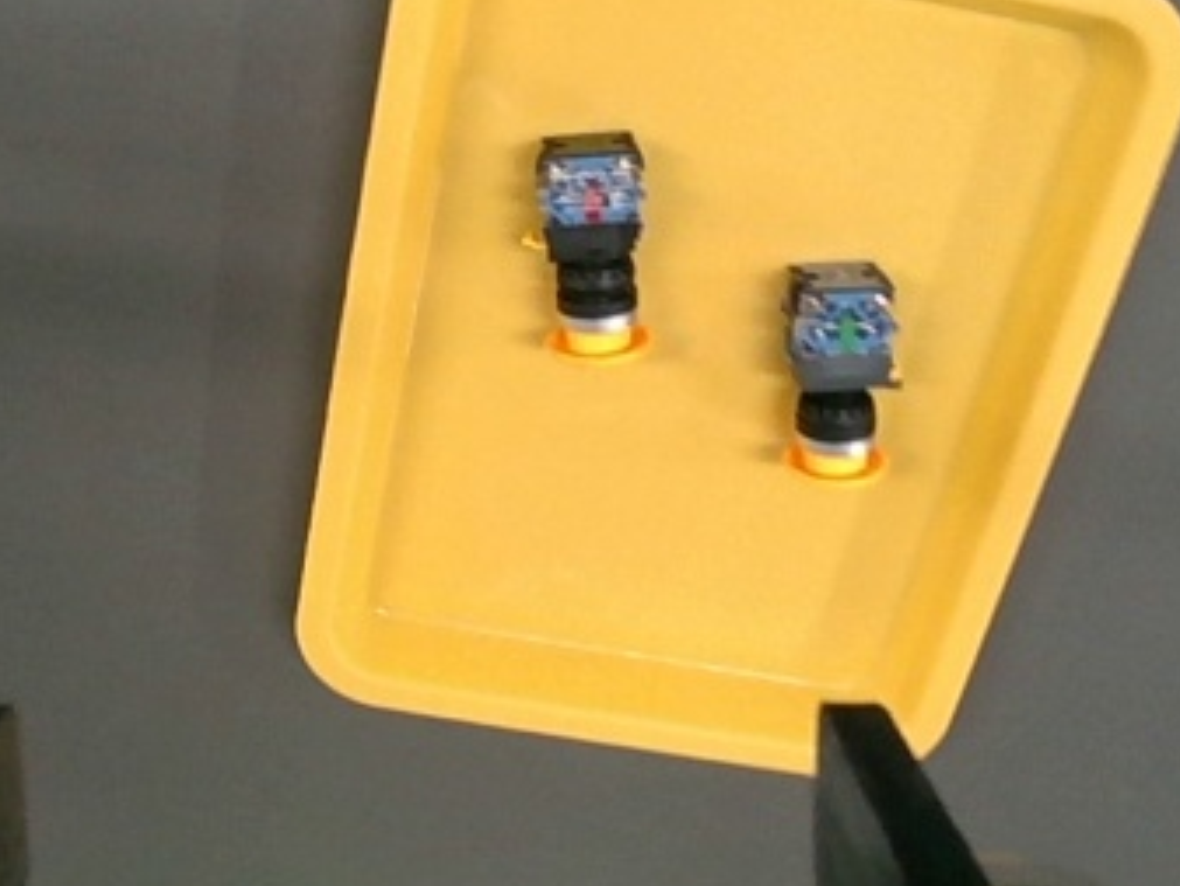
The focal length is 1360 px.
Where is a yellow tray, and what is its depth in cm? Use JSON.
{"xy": [754, 548], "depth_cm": 54.5}
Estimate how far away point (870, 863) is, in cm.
12.7
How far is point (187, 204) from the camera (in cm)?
49.7
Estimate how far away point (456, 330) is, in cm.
51.1
